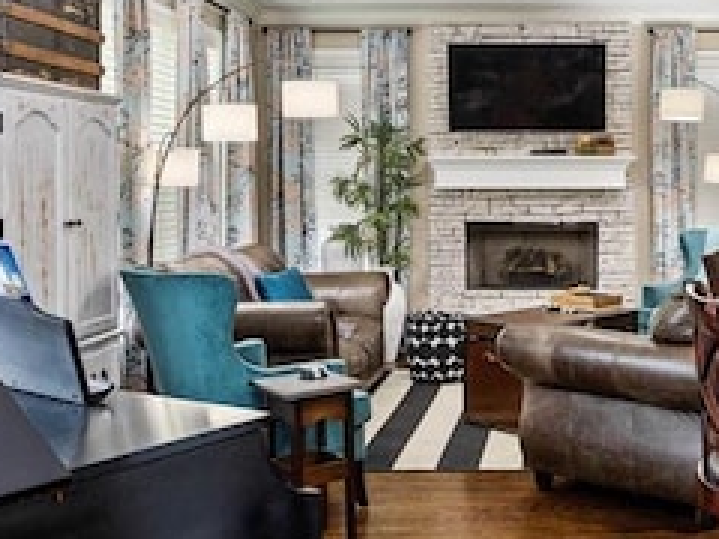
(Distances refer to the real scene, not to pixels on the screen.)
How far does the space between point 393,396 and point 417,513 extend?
2.11 m

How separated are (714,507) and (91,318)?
2873 mm

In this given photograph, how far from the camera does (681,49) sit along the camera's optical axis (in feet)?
24.1

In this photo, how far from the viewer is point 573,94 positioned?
24.6 feet

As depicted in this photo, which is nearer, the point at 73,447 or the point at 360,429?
the point at 73,447

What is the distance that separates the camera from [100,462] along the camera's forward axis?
66.4 inches

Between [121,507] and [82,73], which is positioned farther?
[82,73]

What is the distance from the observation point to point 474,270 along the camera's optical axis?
7.91 meters

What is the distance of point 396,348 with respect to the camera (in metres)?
7.00

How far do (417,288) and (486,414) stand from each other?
285 centimetres

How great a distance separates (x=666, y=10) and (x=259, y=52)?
3466 mm

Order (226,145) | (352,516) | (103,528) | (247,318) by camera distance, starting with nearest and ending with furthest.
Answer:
(103,528) → (352,516) → (247,318) → (226,145)

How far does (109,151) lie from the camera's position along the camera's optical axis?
13.8ft

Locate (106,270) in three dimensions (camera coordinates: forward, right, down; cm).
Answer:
(423, -102, -1)

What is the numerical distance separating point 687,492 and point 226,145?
14.8ft

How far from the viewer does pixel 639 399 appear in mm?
3643

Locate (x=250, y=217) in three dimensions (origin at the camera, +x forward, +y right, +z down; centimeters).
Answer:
(753, -80, -43)

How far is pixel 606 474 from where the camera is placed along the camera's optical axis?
3832 millimetres

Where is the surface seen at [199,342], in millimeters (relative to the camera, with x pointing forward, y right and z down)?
(3948, -602, 279)

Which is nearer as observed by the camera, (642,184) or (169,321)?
(169,321)

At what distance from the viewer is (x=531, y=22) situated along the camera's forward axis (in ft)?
25.0

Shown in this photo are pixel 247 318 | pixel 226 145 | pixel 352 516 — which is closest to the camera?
pixel 352 516

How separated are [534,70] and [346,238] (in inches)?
82.6
